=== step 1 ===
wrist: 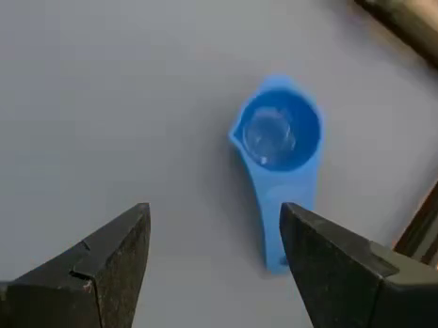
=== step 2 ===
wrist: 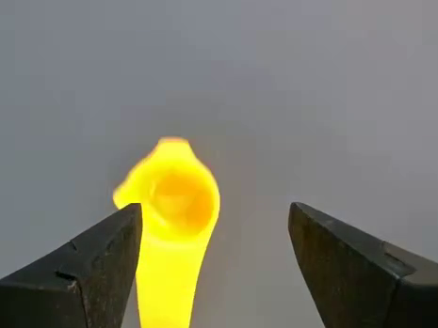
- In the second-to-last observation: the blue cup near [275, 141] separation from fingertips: 6in
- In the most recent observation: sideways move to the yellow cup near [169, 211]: 1in left
